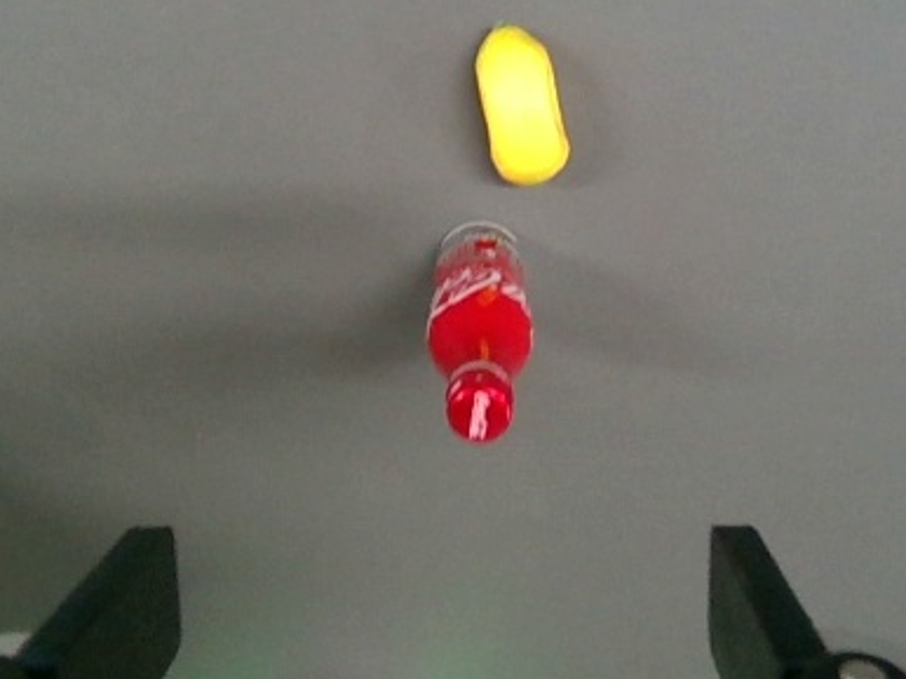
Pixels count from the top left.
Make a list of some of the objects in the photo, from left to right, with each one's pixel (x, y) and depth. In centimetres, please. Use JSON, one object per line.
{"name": "red soda bottle", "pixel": [479, 323], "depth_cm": 41.1}
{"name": "yellow plastic object", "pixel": [515, 71], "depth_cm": 46.3}

